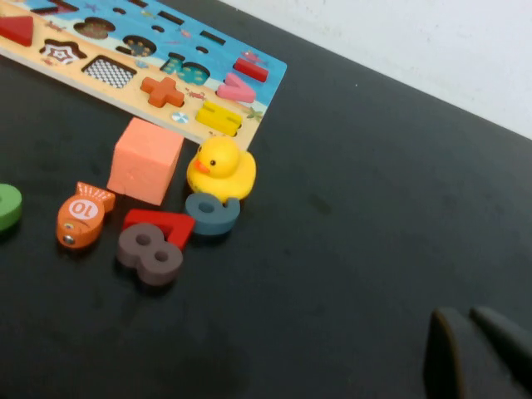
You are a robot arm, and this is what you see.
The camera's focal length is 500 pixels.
- in this photo, which way does the blue-grey numeral have to slide to end up at the orange fish: right or left?
A. right B. left
- B
- I need the image direction: is the salmon cube at <147, 160> up or down from the brown eight in this shot?
A. up B. down
- A
- In the image, does the brown eight appear up or down from the glossy yellow duck?
A. up B. down
- B
- Toward the red seven at <160, 227>, how far does the orange fish at <84, 218> need to go in each camera direction: left/right, up/down, forward/back?
A. 39 millimetres to the right / 6 millimetres down / 18 millimetres forward B. 39 millimetres to the left / 6 millimetres down / 18 millimetres forward
- A
- Toward the blue-grey numeral at <214, 213>, how far does the brown eight at <150, 253> need to go in each camera direction: left/right, up/down, forward/back?
A. 32 millimetres to the right / 23 millimetres up / 41 millimetres forward B. 32 millimetres to the left / 23 millimetres up / 41 millimetres forward C. 32 millimetres to the right / 23 millimetres down / 41 millimetres forward D. 32 millimetres to the left / 23 millimetres down / 41 millimetres forward
- A
- is the salmon cube at <147, 160> less than 20 millimetres across
A. No B. Yes
- A
- To reach the orange fish, which way would the glossy yellow duck need to slide across the image, right or left?
A. right B. left
- B
